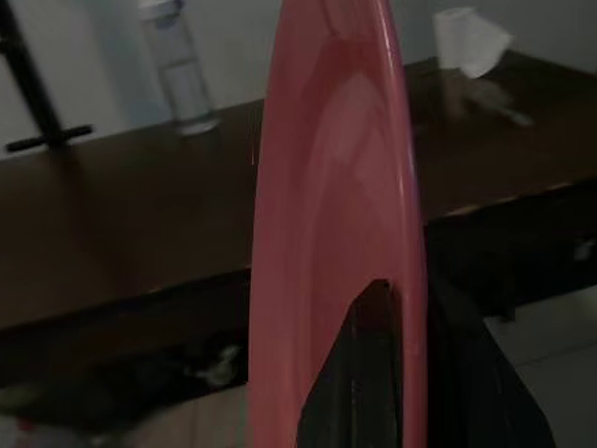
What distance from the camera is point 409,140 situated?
0.243 ft

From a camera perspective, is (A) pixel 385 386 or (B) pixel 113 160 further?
(B) pixel 113 160

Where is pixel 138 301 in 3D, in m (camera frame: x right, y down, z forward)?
(-0.144, 0.070, 0.513)

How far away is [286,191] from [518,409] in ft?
0.463

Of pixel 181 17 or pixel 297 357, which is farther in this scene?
pixel 181 17

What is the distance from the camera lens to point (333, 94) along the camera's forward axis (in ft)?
0.512

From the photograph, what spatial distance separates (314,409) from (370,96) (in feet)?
0.256

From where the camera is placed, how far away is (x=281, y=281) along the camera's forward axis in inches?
8.19

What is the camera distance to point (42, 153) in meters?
1.046

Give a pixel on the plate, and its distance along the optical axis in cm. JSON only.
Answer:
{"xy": [334, 258], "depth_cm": 16.4}

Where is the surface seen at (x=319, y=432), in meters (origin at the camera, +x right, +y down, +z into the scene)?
(0.003, 0.027, 0.072)

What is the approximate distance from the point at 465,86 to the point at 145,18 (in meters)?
0.492

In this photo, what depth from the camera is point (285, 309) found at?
20.6 centimetres

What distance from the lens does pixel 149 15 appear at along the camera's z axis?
825 mm

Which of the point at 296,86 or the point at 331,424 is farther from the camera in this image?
the point at 296,86

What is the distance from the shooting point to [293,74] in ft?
0.593

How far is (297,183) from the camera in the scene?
0.196 m
